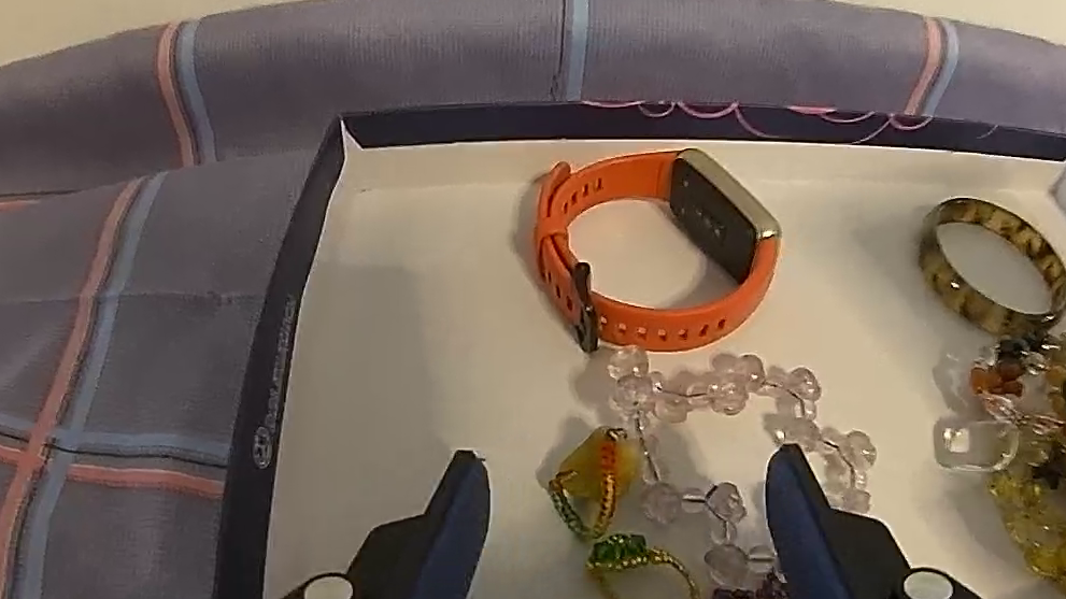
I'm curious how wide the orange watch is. Somewhere near 6.5 centimetres.
